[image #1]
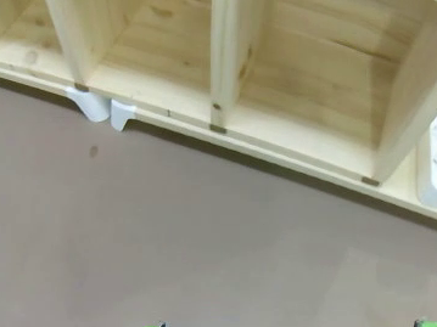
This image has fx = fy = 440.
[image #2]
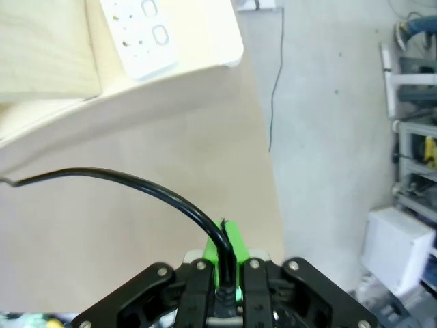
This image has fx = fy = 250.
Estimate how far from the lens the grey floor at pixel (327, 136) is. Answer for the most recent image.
About 1.414m
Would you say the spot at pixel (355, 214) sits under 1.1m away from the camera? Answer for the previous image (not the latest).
Yes
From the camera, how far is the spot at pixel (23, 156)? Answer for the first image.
About 0.574m
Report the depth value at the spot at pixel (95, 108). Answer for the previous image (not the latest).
About 0.580m
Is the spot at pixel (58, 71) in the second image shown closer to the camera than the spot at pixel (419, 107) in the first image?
Yes
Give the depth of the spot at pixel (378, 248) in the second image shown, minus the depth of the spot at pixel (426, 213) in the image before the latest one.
1.023m
